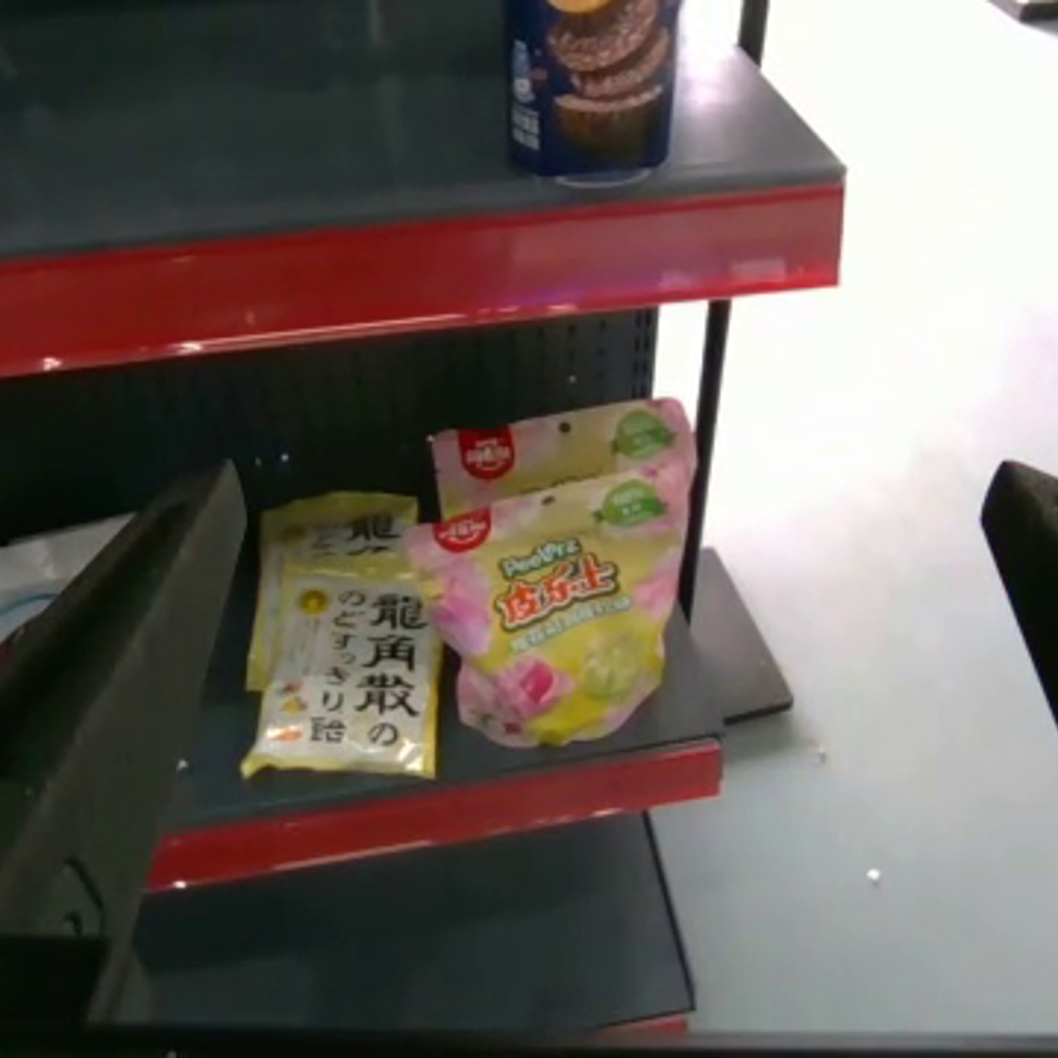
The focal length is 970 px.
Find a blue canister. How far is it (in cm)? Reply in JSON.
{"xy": [592, 45], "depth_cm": 35.0}
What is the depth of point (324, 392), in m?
0.816
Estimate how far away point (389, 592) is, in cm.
77.7
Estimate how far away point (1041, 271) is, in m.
2.192
